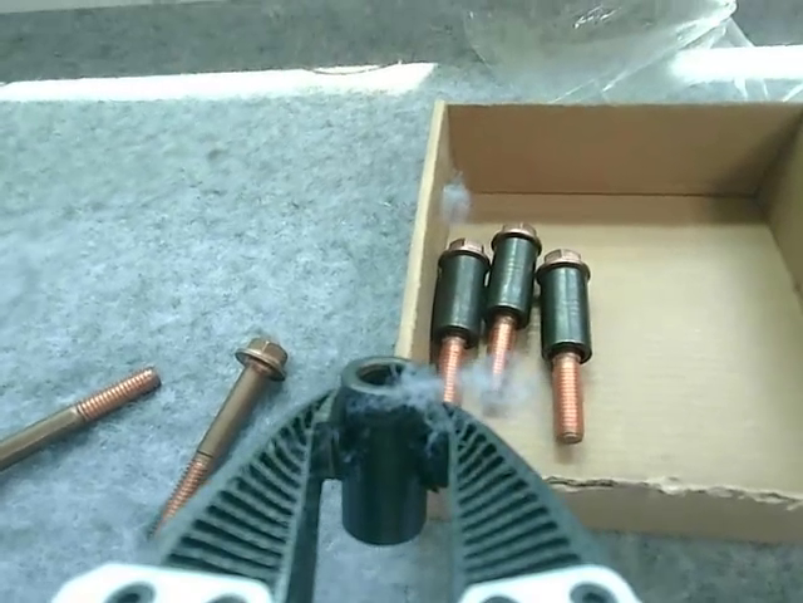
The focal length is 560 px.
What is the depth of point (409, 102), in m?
0.318
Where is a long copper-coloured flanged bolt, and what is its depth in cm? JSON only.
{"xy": [18, 446], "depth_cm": 19.7}
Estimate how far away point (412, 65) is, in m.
0.341
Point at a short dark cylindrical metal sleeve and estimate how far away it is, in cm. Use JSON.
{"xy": [561, 279], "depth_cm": 21.3}
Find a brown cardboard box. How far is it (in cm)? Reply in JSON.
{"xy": [675, 200], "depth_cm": 25.5}
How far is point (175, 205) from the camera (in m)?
0.279
